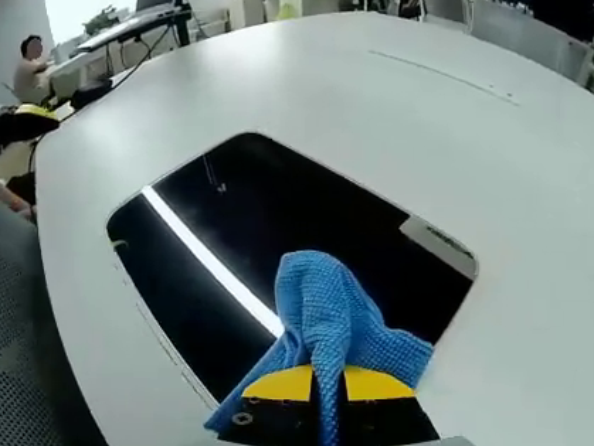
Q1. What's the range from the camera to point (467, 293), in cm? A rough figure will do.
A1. approx. 14 cm

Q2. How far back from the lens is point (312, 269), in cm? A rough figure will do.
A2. approx. 13 cm

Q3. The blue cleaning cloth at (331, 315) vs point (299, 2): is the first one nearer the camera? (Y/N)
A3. Y

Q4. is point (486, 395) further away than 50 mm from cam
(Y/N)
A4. Y

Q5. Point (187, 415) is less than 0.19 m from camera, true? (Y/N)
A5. Y

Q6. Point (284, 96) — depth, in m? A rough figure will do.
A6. approx. 0.34 m

